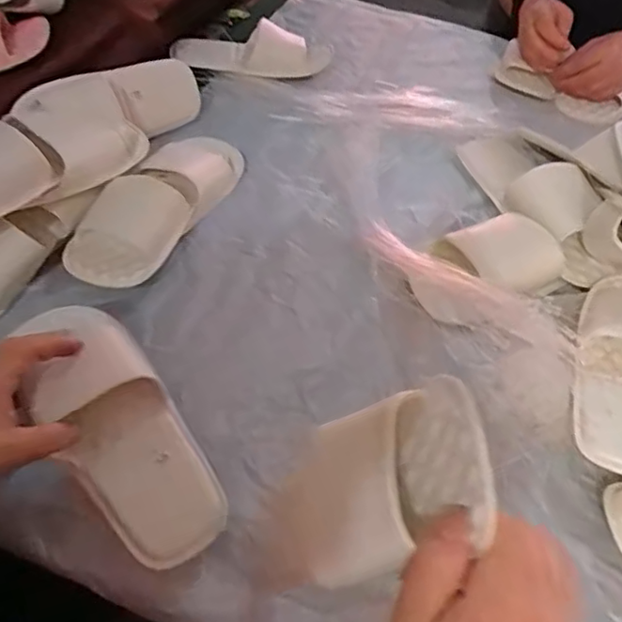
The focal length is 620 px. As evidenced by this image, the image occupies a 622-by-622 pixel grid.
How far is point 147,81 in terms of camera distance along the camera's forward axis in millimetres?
736

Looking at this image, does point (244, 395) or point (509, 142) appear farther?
point (509, 142)

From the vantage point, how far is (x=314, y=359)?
575 millimetres

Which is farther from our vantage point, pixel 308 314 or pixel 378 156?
pixel 378 156

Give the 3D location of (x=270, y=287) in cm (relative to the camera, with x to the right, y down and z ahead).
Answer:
(-4.1, -2.4, 61.5)

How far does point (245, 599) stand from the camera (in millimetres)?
444

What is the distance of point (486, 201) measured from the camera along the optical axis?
0.736 m

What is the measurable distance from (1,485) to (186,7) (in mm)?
691

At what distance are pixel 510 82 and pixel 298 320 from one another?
527 millimetres

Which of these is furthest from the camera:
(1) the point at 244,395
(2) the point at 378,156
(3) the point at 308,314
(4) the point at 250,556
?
(2) the point at 378,156

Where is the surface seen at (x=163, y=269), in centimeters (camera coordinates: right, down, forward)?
(-14.9, -4.2, 62.4)

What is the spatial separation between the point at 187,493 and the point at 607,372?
0.366 meters

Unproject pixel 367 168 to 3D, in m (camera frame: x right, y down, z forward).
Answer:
(0.071, -0.179, 0.776)

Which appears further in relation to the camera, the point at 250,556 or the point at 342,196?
the point at 342,196

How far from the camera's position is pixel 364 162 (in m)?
0.773

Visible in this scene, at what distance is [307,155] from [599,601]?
549 mm

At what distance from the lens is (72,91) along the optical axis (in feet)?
2.286

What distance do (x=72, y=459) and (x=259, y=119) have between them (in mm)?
565

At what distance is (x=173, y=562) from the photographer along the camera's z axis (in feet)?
1.424

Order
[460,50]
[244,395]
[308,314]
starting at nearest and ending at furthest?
[244,395] < [308,314] < [460,50]

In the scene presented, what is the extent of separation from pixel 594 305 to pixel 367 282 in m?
0.218

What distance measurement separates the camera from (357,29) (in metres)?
1.040

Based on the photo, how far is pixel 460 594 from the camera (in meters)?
0.269
